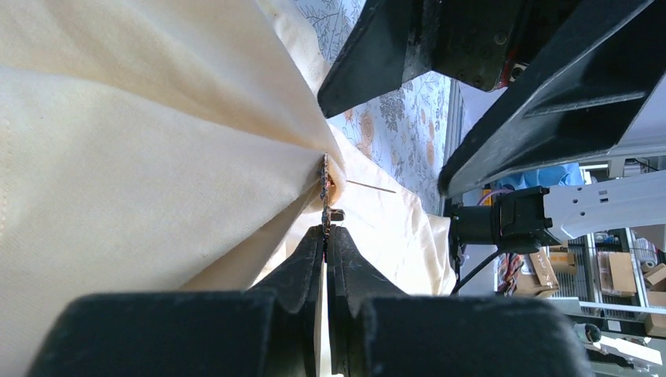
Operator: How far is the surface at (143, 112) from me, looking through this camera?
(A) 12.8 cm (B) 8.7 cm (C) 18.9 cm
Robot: A
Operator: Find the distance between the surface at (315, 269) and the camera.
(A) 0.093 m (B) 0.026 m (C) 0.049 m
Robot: A
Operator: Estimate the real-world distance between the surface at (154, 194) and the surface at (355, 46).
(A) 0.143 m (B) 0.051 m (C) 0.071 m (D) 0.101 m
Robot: D
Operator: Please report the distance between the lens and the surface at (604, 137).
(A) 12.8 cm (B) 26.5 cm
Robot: A
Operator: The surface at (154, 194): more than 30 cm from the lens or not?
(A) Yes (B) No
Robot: B
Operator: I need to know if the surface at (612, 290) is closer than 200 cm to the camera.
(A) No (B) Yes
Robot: A
